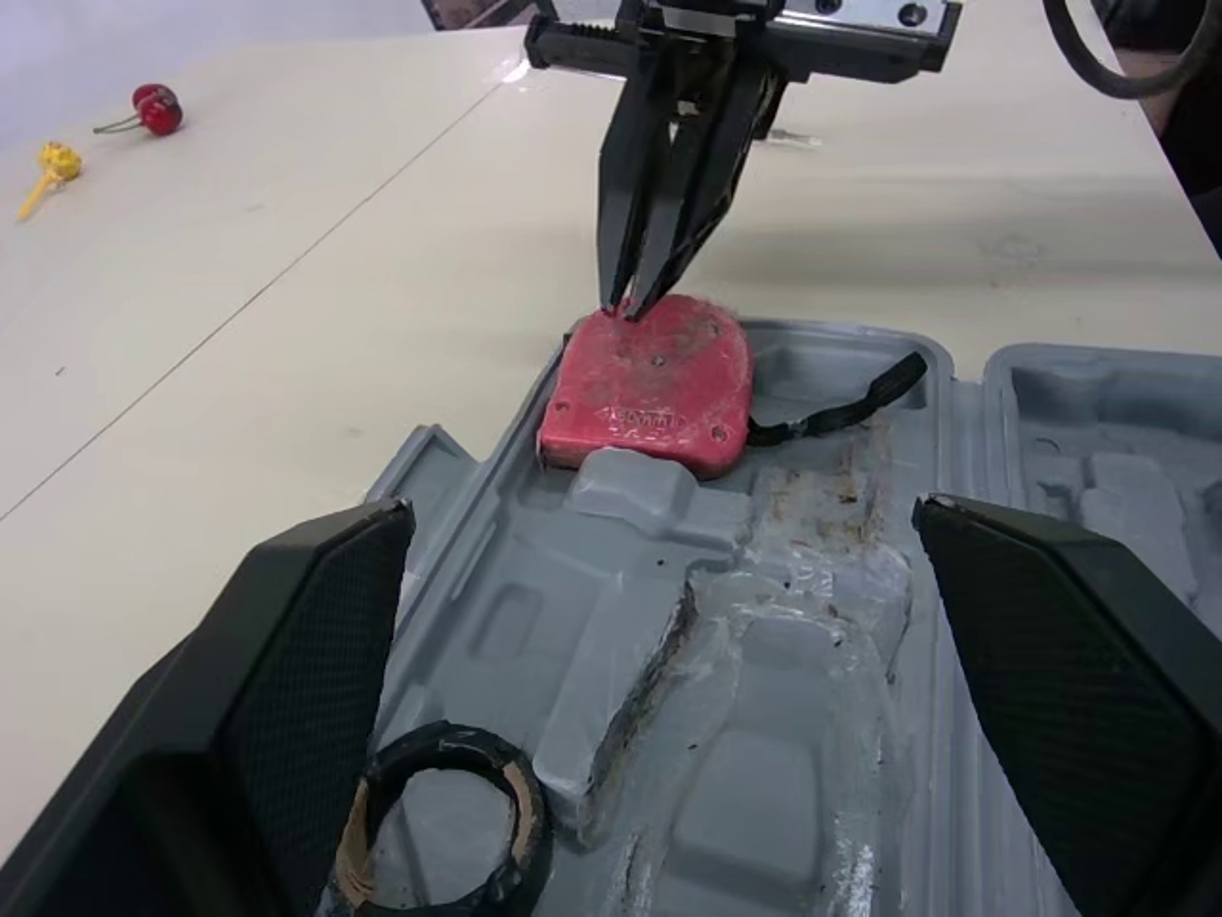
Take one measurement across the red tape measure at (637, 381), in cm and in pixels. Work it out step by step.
True size: about 6.1 cm
Edges: (558, 376), (752, 390)
Size in the image = sqrt((752 - 558)^2 + (390 - 376)^2) = 195 px
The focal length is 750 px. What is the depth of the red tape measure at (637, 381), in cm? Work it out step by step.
Depth = focal length * true size / size in the image = 750 * 6.1 / 195 = 23.5 cm
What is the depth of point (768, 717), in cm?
16.6
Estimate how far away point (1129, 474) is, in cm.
18.7
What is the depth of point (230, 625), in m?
0.065
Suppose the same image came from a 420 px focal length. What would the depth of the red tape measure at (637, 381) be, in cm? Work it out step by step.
Depth = focal length * true size / size in the image = 420 * 6.1 / 195 = 13.1 cm
